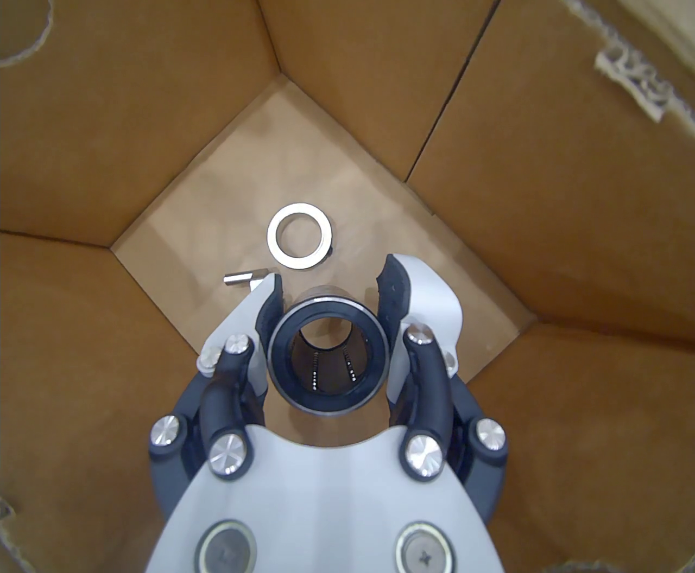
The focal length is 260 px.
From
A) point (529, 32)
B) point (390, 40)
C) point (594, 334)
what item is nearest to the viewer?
point (529, 32)

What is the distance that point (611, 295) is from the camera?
4.31 inches

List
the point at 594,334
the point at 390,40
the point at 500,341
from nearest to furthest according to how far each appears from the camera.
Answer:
the point at 390,40
the point at 594,334
the point at 500,341

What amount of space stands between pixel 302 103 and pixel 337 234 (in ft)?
0.375

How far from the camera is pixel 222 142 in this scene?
217mm

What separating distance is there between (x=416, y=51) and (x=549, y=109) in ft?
0.185

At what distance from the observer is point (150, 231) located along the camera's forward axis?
220 mm

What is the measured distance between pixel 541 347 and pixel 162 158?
1.003 feet

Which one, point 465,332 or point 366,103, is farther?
point 465,332

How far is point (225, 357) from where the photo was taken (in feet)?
0.272

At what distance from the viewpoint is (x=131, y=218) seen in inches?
8.54

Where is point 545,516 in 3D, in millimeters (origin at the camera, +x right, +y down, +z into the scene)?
(75, 88, 82)

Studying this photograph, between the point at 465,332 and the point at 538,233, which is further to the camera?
the point at 465,332

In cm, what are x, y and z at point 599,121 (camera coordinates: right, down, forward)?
(7.5, -4.4, 6.5)

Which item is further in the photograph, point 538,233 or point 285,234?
point 285,234

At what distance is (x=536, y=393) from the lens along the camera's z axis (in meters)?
0.133

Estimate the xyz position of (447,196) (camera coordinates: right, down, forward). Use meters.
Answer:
(0.071, -0.051, 0.165)

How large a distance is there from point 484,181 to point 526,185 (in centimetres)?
2.3

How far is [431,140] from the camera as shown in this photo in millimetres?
135

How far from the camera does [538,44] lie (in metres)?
0.063

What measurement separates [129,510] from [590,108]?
0.730 ft

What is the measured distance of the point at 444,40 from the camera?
85 mm

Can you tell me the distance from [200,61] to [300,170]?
0.308 ft
